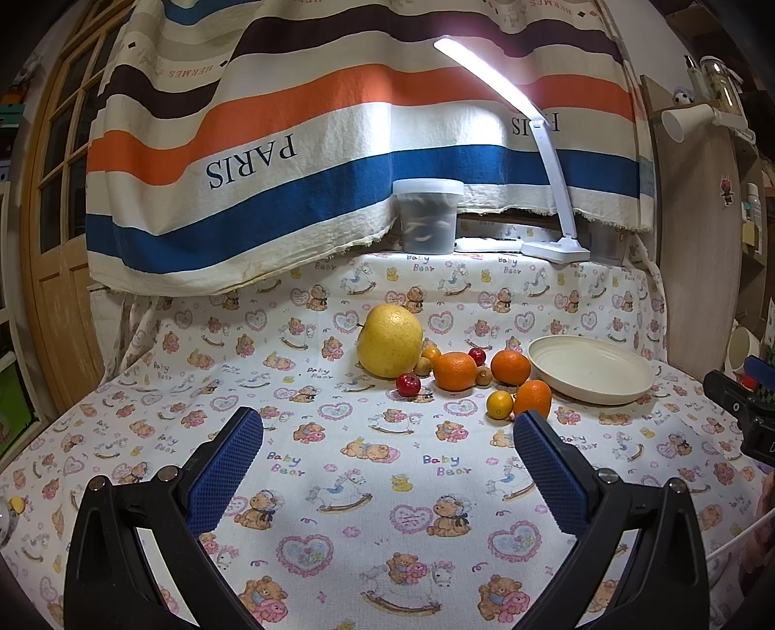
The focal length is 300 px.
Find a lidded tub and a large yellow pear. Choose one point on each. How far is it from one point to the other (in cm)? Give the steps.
Lidded tub: pixel (428, 216), depth ≈ 38.8 cm
Large yellow pear: pixel (389, 340), depth ≈ 33.0 cm
Gap across the image ≈ 17.5 cm
Depth gap = 38.8 − 33.0 = 5.8 cm
Total distance = √(gap across the image² + depth gap²) = √(17.5² + 5.8²) = 18.4 cm
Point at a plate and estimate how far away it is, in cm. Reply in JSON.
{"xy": [593, 370], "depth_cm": 34.4}
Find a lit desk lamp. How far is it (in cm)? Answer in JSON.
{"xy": [559, 191], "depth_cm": 39.2}
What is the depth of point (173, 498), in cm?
5.2
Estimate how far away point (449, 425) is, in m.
0.27
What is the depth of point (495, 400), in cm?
27.3
